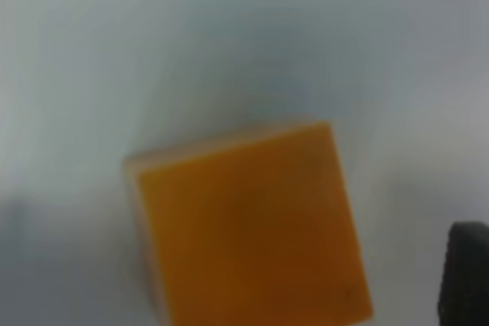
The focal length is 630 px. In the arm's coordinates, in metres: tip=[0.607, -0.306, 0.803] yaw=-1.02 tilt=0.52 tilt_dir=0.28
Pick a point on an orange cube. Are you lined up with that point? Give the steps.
Orange cube: at (250, 237)
Where the gripper would land: (195, 259)
Error right in the picture ≈ 0.011 m
Error up in the picture ≈ 0.004 m
Picture right, in the arm's axes = (cos(yaw), sin(yaw)) = (cos(-1.02), sin(-1.02)) = (0.523, -0.852)
Picture up, in the arm's axes = (-sin(yaw), cos(yaw)) = (0.852, 0.523)
Move = error right × picture right + error up × picture up = 0.011 × (0.523, -0.852) + 0.004 × (0.852, 0.523) = (0.009, -0.007) m
New position = tip + move = (0.607, -0.306) + (0.009, -0.007) = (0.616, -0.313) m
Length of the move = √(0.009² + (-0.007)²) = 0.011 m
Lined up (within 0.02 m)? 0.011 < 0.02, so yes
